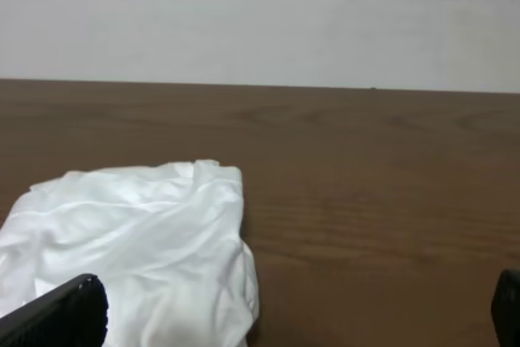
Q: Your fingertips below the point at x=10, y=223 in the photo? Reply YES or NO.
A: YES.
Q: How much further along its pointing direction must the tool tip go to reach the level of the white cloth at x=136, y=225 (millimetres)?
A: Ignoring sideways offset, the white cloth at x=136, y=225 is ahead of the fingertips along the approach axis by 158 millimeters.
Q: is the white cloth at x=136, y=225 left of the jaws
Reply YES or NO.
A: YES
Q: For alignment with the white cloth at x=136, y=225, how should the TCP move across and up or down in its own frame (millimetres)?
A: The in-plane displacement from the gripper axis to the white cloth at x=136, y=225 amounts to 107 millimeters left and 100 millimeters down.
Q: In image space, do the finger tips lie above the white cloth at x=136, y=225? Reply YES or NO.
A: NO.
